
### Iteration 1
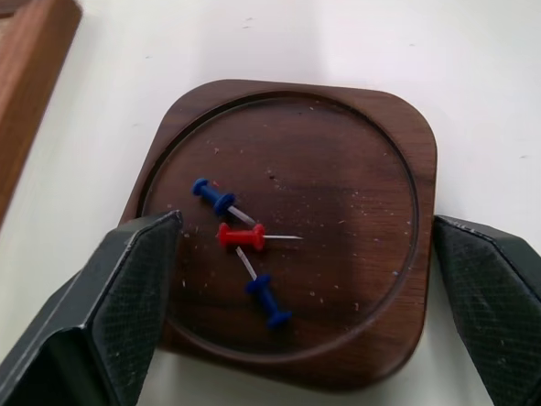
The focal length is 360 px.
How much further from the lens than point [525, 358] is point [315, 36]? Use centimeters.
Just about 8.3 cm.


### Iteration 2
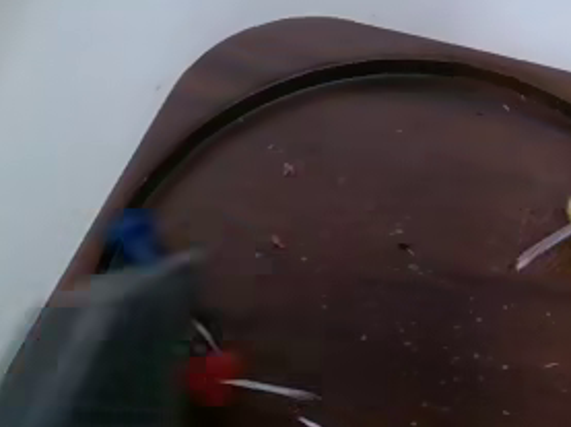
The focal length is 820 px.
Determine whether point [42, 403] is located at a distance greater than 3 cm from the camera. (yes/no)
Yes


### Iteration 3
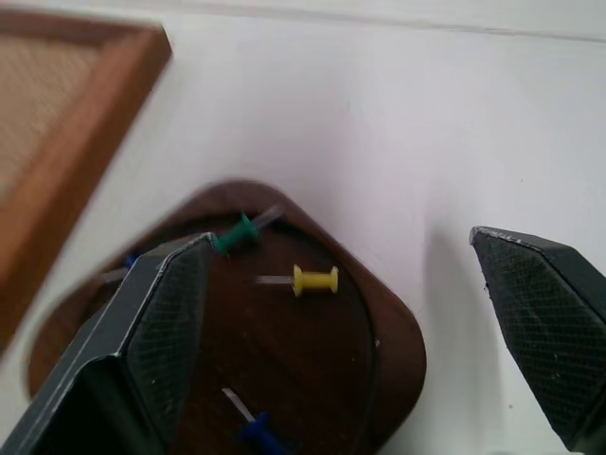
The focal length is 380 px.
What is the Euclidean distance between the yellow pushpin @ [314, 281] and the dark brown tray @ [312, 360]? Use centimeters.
roughly 2.3 cm

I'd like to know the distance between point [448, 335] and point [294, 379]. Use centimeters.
It's about 4.6 cm.

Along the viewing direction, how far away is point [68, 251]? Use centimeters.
I'd estimate 12.5 cm.

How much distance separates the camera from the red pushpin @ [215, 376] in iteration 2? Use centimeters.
Around 10.3 cm.


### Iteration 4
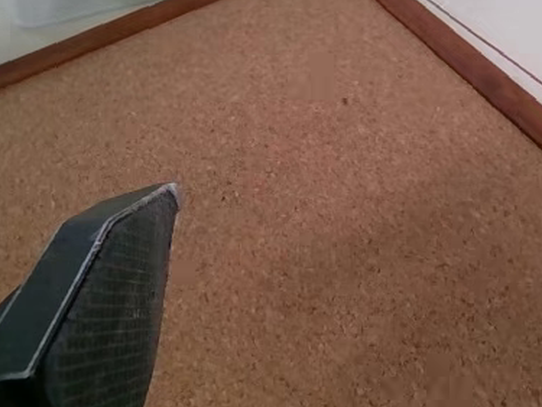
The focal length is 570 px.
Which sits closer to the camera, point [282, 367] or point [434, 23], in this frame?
I'd say point [282, 367].

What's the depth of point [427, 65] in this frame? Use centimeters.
It's about 28.4 cm away.

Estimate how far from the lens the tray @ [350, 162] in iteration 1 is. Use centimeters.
10.7 cm, roughly.

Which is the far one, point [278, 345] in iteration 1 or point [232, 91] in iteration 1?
It's point [232, 91] in iteration 1.

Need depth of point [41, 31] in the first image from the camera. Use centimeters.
I'd say 14.9 cm.

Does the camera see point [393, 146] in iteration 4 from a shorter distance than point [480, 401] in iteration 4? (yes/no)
No

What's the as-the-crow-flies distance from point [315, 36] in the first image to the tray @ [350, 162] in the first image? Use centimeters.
About 6.7 cm, straight-line.

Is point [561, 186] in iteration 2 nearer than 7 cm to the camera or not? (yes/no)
No

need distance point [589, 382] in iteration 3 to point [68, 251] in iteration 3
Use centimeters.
roughly 14.2 cm

